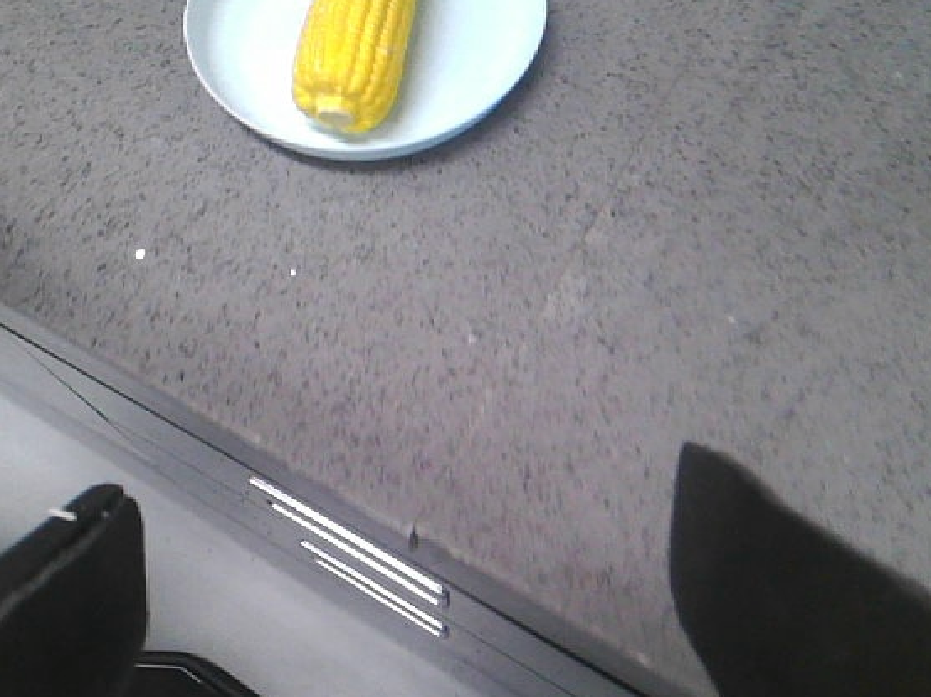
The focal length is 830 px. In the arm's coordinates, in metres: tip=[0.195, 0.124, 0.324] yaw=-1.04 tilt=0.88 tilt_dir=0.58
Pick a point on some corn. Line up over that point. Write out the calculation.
Corn: pixel (358, 22)
Going straight down, the gripper lands at: (453, 694)
Offset right in the image ≈ -0.029 m
Offset up in the image ≈ 0.277 m
Image right, in the arm's axes = (cos(yaw), sin(yaw)) = (cos(-1.04), sin(-1.04)) = (0.506, -0.862)
Image up, in the arm's axes = (-sin(yaw), cos(yaw)) = (0.862, 0.506)
Move = offset right · image right + offset up · image up = -0.029 · (0.506, -0.862) + 0.277 · (0.862, 0.506) = (0.224, 0.165) m
Target = tip + move = (0.195, 0.124) + (0.224, 0.165) = (0.419, 0.289) m
Distance to move = √(0.224² + 0.165²) = 0.278 m
Lined up before the move (within 0.02 m)? 0.278 ≥ 0.02, so no
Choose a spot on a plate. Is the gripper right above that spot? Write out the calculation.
Plate: pixel (481, 14)
Going straight down, the gripper lands at: (453, 694)
Offset right in the image ≈ 0.031 m
Offset up in the image ≈ 0.326 m
Image right, in the arm's axes = (cos(yaw), sin(yaw)) = (cos(-1.04), sin(-1.04)) = (0.506, -0.862)
Image up, in the arm's axes = (-sin(yaw), cos(yaw)) = (0.862, 0.506)
Move = offset right · image right + offset up · image up = 0.031 · (0.506, -0.862) + 0.326 · (0.862, 0.506) = (0.297, 0.138) m
Target = tip + move = (0.195, 0.124) + (0.297, 0.138) = (0.492, 0.262) m
Distance to move = √(0.297² + 0.138²) = 0.327 m
Lined up (within 0.02 m)? 0.327 ≥ 0.02, so no
